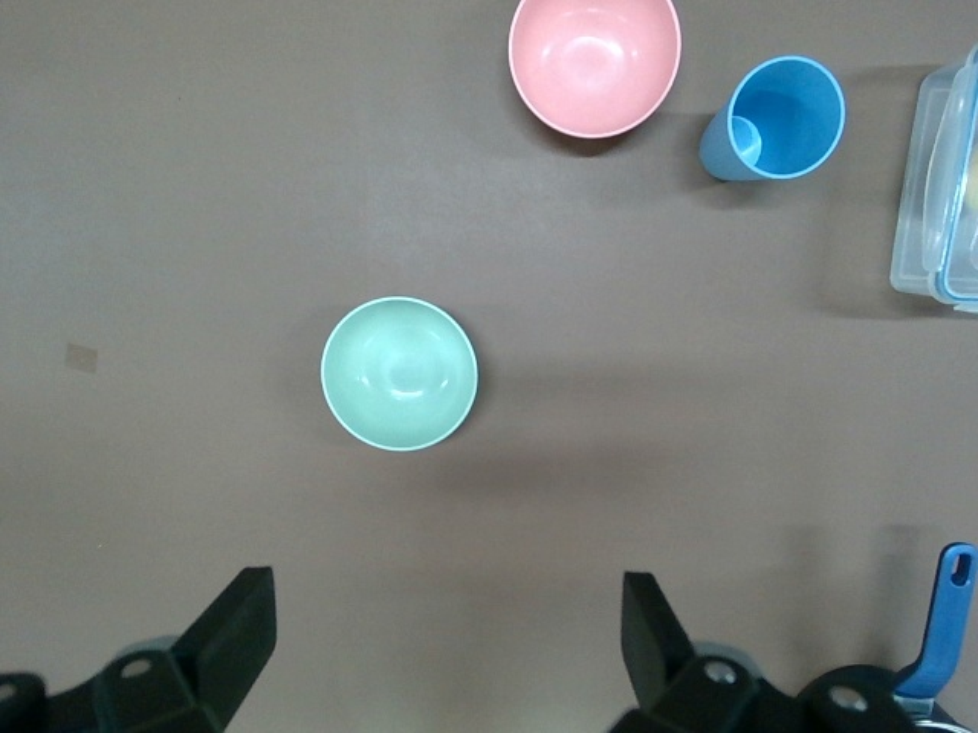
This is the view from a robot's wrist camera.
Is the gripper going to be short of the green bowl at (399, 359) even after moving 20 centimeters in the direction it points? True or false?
true
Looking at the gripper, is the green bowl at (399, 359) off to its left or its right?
left
